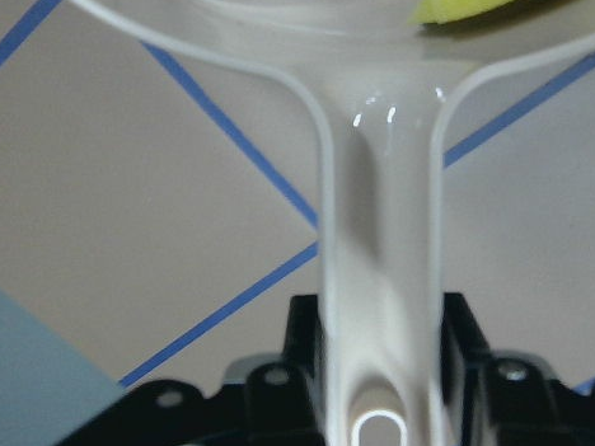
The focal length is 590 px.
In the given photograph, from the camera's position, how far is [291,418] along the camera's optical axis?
96 mm

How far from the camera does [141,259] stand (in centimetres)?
44.7

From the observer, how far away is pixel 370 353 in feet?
0.516

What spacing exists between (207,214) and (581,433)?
34.6 cm

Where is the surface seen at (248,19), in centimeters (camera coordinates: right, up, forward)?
(-1.7, 7.0, 20.2)

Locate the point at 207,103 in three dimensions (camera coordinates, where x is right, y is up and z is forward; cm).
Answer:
(-5.9, 7.9, 38.8)

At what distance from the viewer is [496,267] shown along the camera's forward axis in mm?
412

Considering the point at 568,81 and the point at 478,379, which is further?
the point at 568,81

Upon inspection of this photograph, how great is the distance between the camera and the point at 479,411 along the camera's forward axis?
108mm

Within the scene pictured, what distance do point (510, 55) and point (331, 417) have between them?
10.5 cm

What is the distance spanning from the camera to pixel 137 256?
1.461ft

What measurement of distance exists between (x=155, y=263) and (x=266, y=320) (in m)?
0.094

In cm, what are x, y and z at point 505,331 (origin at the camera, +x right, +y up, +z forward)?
(15.5, -8.1, 43.4)

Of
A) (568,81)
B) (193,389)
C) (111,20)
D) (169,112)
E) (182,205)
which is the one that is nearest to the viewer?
(193,389)

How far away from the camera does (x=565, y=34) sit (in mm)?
151

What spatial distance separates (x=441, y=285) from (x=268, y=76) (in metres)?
0.070

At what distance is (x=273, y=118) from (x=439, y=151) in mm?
252

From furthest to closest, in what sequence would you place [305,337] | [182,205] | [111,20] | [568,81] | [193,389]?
1. [182,205]
2. [568,81]
3. [111,20]
4. [305,337]
5. [193,389]

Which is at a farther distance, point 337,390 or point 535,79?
point 535,79

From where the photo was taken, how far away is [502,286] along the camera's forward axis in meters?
0.418

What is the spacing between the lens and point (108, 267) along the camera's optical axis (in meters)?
0.453

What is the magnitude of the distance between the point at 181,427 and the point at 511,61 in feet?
0.379

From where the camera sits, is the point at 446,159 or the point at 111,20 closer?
the point at 111,20
